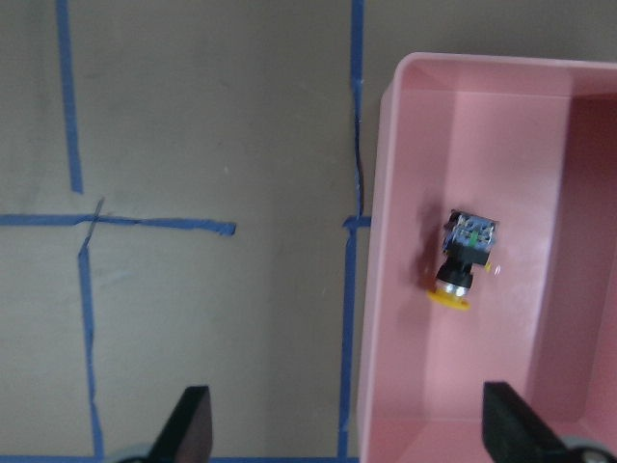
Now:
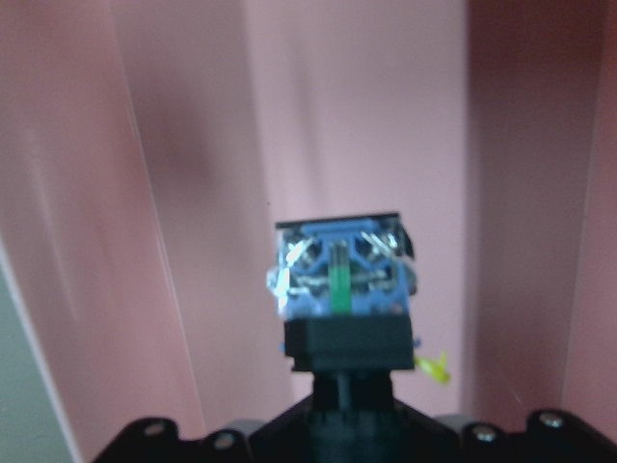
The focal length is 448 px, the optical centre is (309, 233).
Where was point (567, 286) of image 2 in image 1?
[600, 296]
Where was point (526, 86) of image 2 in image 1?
[590, 179]
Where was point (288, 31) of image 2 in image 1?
[472, 133]
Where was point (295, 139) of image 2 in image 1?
[463, 190]
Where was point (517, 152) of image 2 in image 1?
[581, 214]
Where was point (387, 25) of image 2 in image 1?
[523, 138]
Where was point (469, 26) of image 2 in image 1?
[565, 145]
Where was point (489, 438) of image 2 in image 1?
on the gripper
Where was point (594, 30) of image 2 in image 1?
out of view
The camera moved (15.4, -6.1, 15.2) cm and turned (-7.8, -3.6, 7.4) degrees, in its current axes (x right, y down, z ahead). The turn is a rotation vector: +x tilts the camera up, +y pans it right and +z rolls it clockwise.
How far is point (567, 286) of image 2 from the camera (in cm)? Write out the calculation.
In image 1: (600, 296)
Lens distortion: small
With the camera's turn undone = (600, 296) rotated by (7.8, 3.6, -7.4) degrees = (642, 195)
Parallax in y = 195 − 286 = -91 px
Pixels from centre = 195 − 233 = -38 px
Depth = (focal length × move down − pixels from centre × move ahead) / parallax = (448 × (-6.1) − (-38) × 15.2) / (-91) = (-2732.8 − (-577.6)) / (-91) = -2155.2 / (-91) = 23.7 cm
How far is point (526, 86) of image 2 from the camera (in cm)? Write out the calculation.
In image 1: (590, 179)
Lens distortion: small
With the camera's turn undone = (590, 179) rotated by (7.8, 3.6, -7.4) degrees = (627, 71)
Parallax in x = 627 − 526 = 101 px
Pixels from centre = 627 − 309 = 318 px
Depth = (focal length × move right − pixels from centre × move ahead) / parallax = (448 × 15.4 − 318 × 15.2) / 101 = (6899.2 − 4833.6) / 101 = 2065.6 / 101 = 20.5 cm
